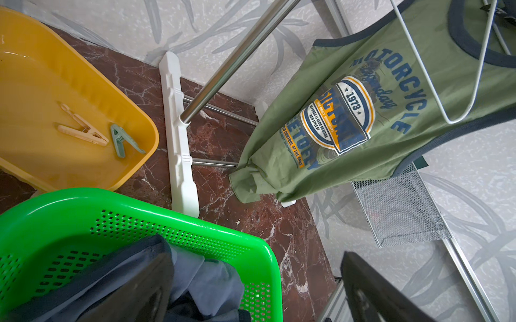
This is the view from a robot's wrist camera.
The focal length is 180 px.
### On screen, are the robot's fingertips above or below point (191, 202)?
Below

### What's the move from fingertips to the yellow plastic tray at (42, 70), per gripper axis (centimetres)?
Left 33.1cm, up 7.8cm and forward 24.6cm

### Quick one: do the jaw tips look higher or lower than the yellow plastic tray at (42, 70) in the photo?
Lower

